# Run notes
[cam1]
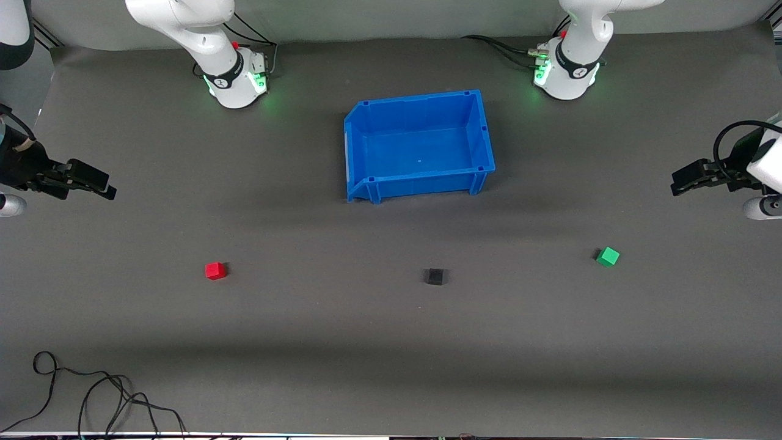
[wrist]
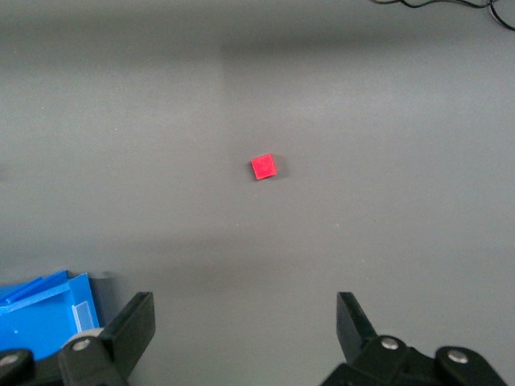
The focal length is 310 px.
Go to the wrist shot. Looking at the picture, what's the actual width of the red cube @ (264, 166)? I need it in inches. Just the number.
1.7
